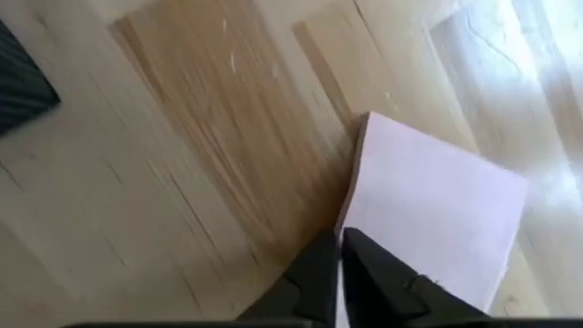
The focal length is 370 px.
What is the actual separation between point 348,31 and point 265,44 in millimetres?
28

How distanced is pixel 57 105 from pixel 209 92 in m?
0.036

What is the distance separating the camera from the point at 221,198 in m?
0.104

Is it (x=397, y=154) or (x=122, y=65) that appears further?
(x=397, y=154)

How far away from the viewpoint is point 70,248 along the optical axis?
0.300 ft

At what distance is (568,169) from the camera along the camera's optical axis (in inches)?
6.32

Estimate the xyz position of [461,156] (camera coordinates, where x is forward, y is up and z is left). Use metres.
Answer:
(0.133, 0.003, -0.062)

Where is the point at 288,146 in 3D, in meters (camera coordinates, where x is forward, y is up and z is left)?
(0.111, 0.005, 0.001)

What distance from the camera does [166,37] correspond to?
0.098m

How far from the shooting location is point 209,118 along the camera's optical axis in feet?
0.337

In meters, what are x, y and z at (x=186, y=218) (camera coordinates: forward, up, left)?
(0.101, -0.015, 0.028)

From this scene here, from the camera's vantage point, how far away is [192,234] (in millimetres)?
102

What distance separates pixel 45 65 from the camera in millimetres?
89

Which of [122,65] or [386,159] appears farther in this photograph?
[386,159]

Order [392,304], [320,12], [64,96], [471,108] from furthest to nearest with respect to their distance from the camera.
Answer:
[471,108] → [320,12] → [64,96] → [392,304]

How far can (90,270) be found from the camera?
0.305 feet

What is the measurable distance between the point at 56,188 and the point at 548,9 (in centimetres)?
18.8

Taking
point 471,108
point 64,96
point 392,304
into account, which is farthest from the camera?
point 471,108

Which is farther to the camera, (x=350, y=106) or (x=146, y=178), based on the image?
(x=350, y=106)

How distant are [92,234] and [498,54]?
152mm

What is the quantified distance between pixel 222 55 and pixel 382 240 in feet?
0.250

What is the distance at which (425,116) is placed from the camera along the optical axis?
130 millimetres

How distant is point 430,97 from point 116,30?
0.327ft
